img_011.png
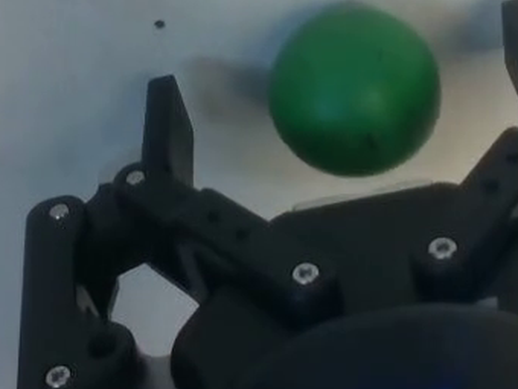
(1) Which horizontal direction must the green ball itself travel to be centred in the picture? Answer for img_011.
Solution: left
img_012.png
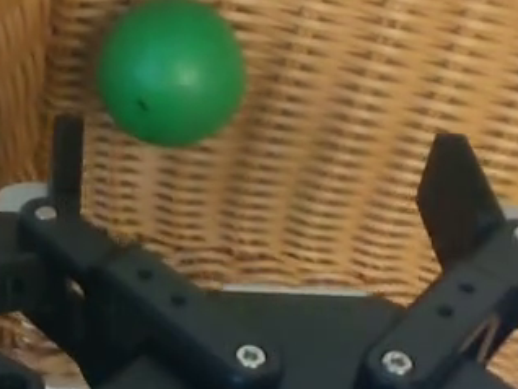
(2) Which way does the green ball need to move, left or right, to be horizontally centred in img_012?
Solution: right
